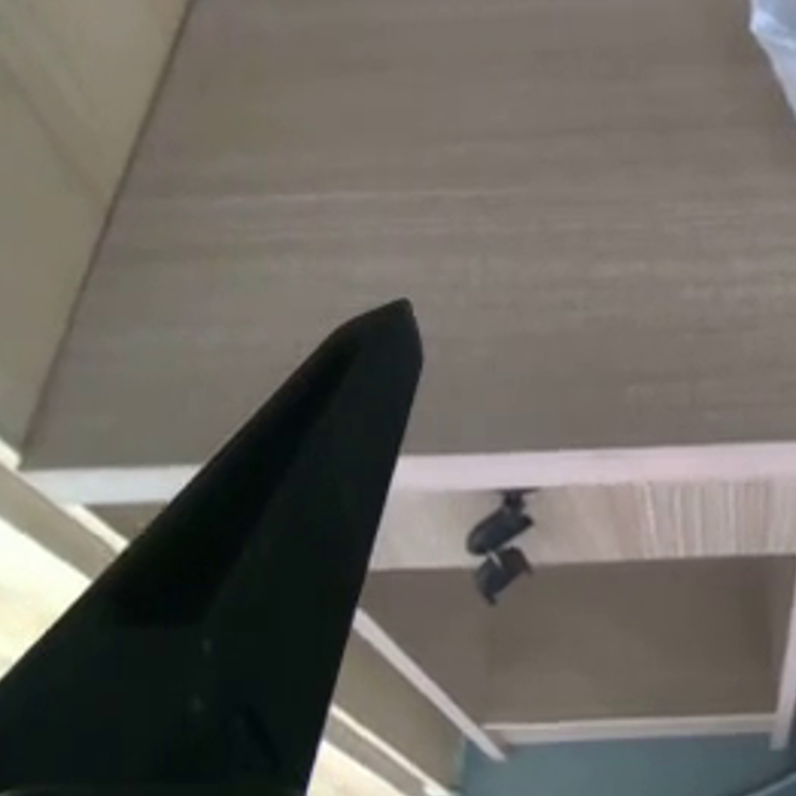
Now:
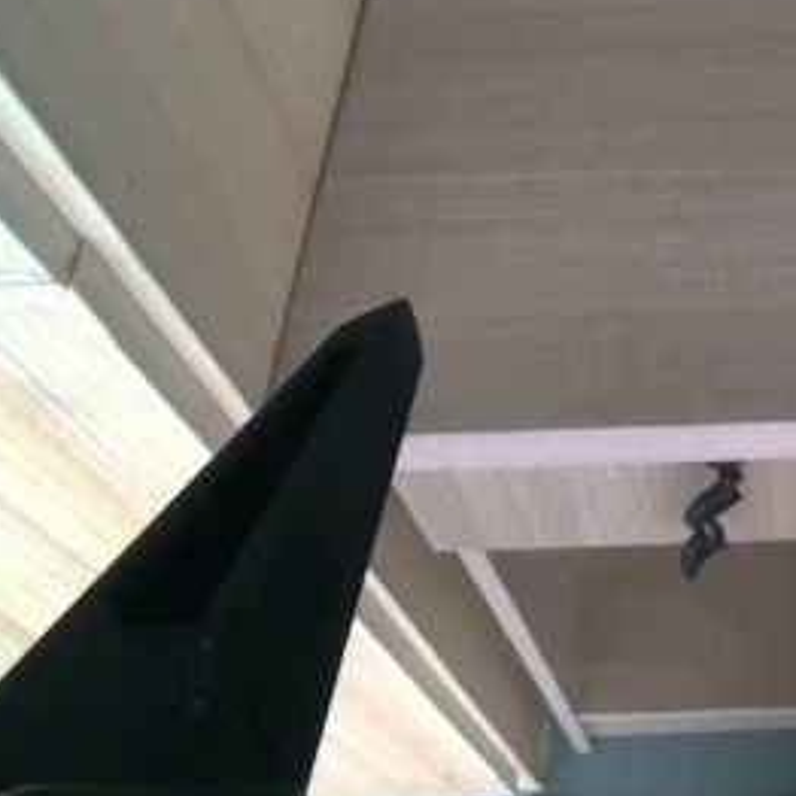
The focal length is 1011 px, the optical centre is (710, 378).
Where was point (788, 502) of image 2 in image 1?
[599, 526]
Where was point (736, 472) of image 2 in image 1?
[520, 499]
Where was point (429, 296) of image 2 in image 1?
[214, 323]
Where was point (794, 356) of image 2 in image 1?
[566, 382]
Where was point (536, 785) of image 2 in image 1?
[448, 794]
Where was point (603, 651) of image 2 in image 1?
[508, 662]
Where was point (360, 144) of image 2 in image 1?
[159, 165]
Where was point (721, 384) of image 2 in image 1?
[488, 411]
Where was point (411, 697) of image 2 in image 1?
hidden
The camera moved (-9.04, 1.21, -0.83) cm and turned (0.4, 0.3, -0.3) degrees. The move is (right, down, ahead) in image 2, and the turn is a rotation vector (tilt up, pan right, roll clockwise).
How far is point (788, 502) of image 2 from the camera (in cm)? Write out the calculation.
Match in image 1: (599, 526)
Lens distortion: small
Without the rotation = (599, 526) rotated by (-0.4, -0.3, 0.3) degrees = (593, 533)
Disparity in x = 593 - 788 = -195 px
Pixels from centre = 593 - 710 = -117 px
Depth = (focal length * move right - pixels from centre * move ahead) / disparity = (1011 * (-9.04) - (-117) * (-0.83)) / (-195) = (-9139.44 - 97.11) / (-195) = -9236.55 / (-195) = 47.4 cm
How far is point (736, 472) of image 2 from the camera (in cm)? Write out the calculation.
Match in image 1: (520, 499)
Lens distortion: small
Without the rotation = (520, 499) rotated by (-0.4, -0.3, 0.3) degrees = (514, 505)
Disparity in x = 514 - 736 = -222 px
Pixels from centre = 514 - 710 = -196 px
Depth = (focal length * move right - pixels from centre * move ahead) / disparity = (1011 * (-9.04) - (-196) * (-0.83)) / (-222) = (-9139.44 - 162.68) / (-222) = -9302.12 / (-222) = 41.9 cm
